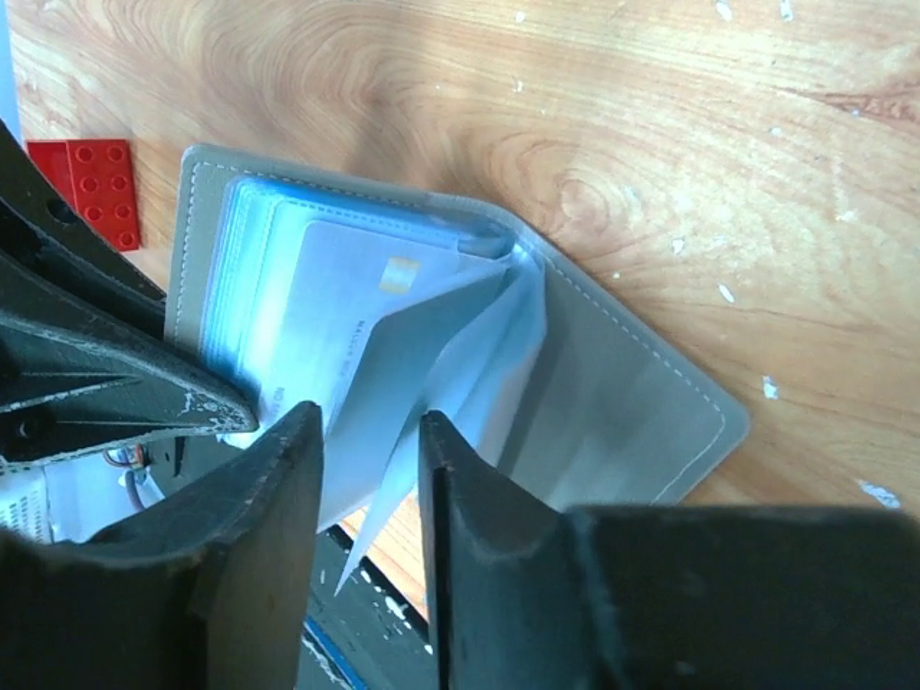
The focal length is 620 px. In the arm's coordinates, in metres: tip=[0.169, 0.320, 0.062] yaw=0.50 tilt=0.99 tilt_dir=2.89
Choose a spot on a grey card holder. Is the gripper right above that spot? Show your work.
Grey card holder: pixel (630, 424)
Going straight down, the gripper lands at: (390, 408)
Gap right in the image ≈ 0.043 m
Gap up in the image ≈ -0.002 m
Image right, in the arm's axes = (cos(yaw), sin(yaw)) = (cos(0.50), sin(0.50)) = (0.878, 0.479)
Image up, in the arm's axes = (-sin(yaw), cos(yaw)) = (-0.479, 0.878)
Move = gap right × image right + gap up × image up = 0.043 × (0.878, 0.479) + (-0.002) × (-0.479, 0.878) = (0.039, 0.019) m
New position = tip + move = (0.169, 0.320) + (0.039, 0.019) = (0.208, 0.339) m
Distance to move = √(0.039² + 0.019²) = 0.043 m
Lined up (within 0.02 m)? 0.043 ≥ 0.02, so no
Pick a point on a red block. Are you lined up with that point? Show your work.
Red block: pixel (84, 166)
Going straight down, the gripper lands at: (390, 408)
Gap right in the image ≈ -0.270 m
Gap up in the image ≈ 0.062 m
Image right, in the arm's axes = (cos(yaw), sin(yaw)) = (cos(0.50), sin(0.50)) = (0.878, 0.479)
Image up, in the arm's axes = (-sin(yaw), cos(yaw)) = (-0.479, 0.878)
Move = gap right × image right + gap up × image up = -0.270 × (0.878, 0.479) + 0.062 × (-0.479, 0.878) = (-0.267, -0.075) m
New position = tip + move = (0.169, 0.320) + (-0.267, -0.075) = (-0.098, 0.245) m
Distance to move = √((-0.267)² + (-0.075)²) = 0.277 m
Lined up (within 0.02 m)? 0.277 ≥ 0.02, so no
